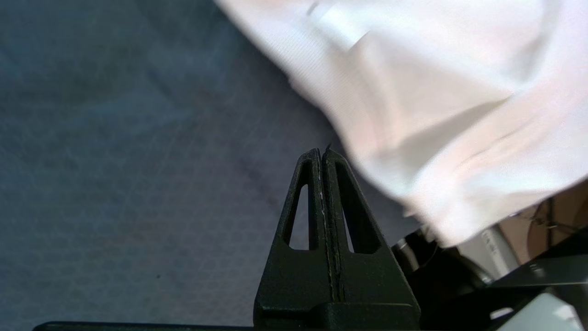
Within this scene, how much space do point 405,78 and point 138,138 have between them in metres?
0.126

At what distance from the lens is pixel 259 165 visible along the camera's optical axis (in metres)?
0.152

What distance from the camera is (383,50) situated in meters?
0.137

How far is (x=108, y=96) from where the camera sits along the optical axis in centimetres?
12.6

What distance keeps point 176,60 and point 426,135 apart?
0.128 metres

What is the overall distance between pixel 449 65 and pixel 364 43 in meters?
0.042

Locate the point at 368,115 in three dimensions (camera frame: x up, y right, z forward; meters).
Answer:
(0.027, 0.036, 0.148)

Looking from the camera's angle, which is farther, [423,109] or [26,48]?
[423,109]

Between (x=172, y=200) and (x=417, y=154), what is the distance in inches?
5.00

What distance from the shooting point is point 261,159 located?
15.2 centimetres

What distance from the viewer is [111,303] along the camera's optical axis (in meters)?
0.147

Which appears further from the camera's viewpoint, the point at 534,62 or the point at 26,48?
the point at 534,62

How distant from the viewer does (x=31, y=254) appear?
13.1 centimetres

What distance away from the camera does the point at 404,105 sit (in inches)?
5.86

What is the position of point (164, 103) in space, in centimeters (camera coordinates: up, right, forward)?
(2.9, -5.8, 13.3)

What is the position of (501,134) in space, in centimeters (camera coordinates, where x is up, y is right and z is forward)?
(1.9, 11.2, 16.0)

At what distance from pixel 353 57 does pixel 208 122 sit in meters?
0.074

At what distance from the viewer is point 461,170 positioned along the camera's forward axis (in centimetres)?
16.5

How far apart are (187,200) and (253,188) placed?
3.2 cm

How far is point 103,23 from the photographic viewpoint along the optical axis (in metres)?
0.121
